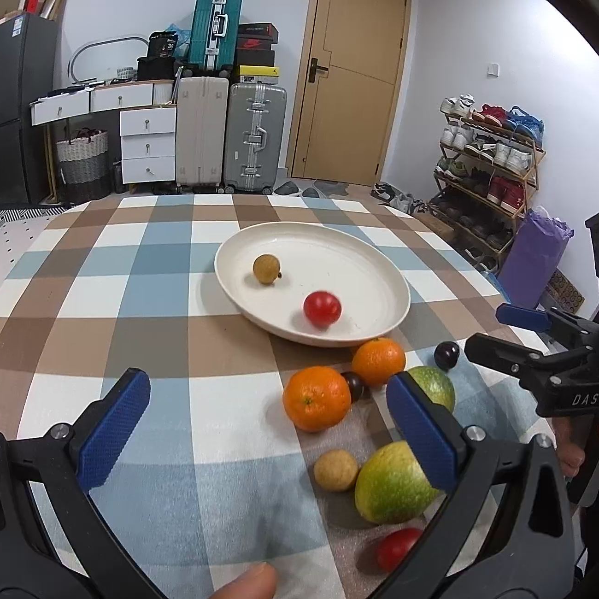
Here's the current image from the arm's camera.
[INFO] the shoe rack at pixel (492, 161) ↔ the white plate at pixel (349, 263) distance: 153.5 centimeters
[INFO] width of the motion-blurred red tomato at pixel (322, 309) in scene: 3.2 centimeters
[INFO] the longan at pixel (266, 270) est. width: 3.0 centimeters
